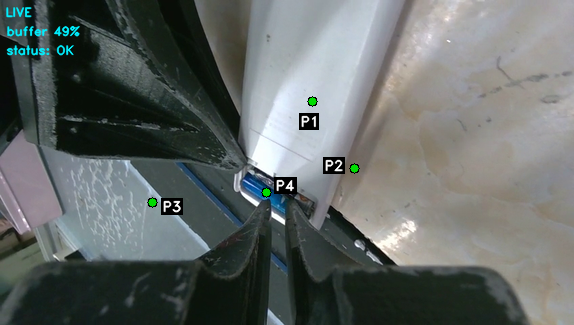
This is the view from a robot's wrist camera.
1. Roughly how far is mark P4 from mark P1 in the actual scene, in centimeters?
roughly 6.0 cm
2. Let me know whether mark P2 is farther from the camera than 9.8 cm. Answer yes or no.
yes
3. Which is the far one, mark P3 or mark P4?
mark P3
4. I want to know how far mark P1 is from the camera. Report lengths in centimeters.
roughly 11.3 cm
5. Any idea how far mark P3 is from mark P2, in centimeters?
roughly 20.3 cm
